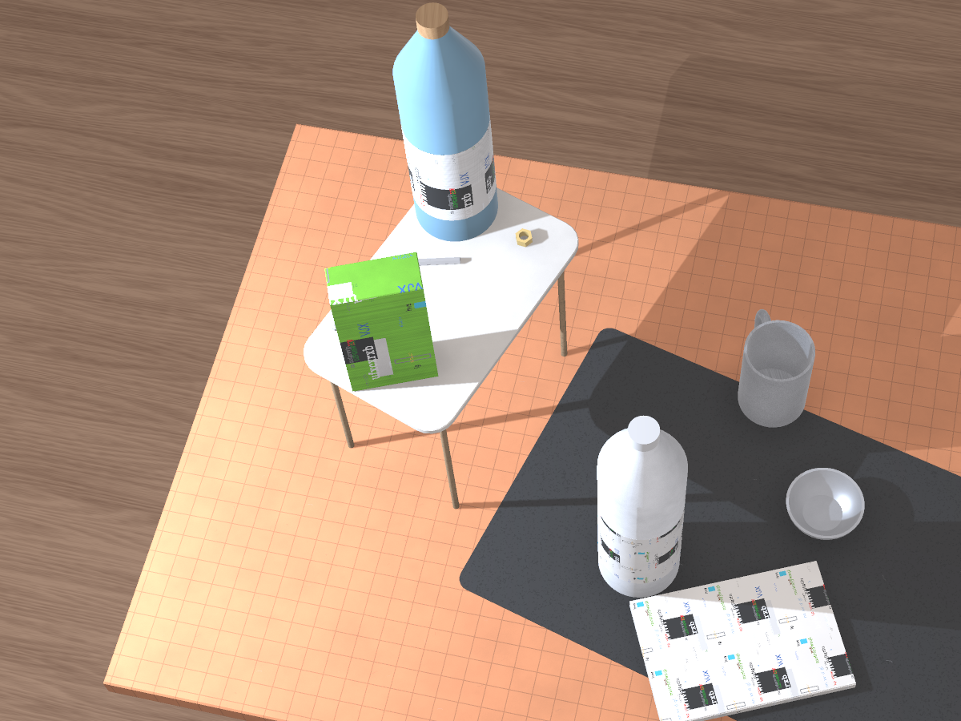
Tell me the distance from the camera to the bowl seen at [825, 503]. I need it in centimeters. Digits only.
196
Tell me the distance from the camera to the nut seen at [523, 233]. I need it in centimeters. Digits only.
188
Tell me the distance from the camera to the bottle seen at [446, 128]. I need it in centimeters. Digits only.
171
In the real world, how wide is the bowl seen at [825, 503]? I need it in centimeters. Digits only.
8
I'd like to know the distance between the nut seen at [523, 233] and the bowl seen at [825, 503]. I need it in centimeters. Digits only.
45
